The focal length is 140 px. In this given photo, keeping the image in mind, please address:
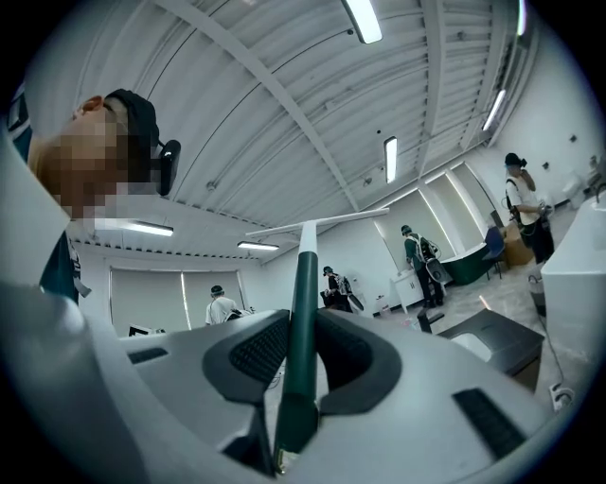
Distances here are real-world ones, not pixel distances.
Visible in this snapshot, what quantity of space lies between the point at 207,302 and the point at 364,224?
456.1 centimetres

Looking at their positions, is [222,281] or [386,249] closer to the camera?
[386,249]

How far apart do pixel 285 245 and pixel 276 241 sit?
47.7 cm

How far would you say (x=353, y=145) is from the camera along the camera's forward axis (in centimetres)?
176.5

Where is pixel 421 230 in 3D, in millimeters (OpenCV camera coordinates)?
(2873, -216, 2876)

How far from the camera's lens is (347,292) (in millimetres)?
2810

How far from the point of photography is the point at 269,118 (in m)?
1.145

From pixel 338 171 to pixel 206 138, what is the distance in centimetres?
171.5

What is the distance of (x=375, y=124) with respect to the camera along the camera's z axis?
1.490 meters

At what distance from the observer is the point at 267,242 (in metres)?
3.836

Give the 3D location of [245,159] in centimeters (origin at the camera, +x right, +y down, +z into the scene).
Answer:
(-67.5, -93.7, 147.8)

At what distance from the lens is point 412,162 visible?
2502mm

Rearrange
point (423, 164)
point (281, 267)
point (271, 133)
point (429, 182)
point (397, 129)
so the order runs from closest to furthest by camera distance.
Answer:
point (271, 133), point (397, 129), point (423, 164), point (429, 182), point (281, 267)

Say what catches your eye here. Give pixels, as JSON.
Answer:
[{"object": "blade", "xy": [334, 218]}, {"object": "handle", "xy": [303, 285]}]

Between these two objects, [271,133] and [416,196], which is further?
[416,196]

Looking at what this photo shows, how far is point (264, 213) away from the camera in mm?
2579

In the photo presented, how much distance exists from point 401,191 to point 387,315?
10.077 feet

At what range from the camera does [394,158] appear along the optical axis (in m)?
1.757
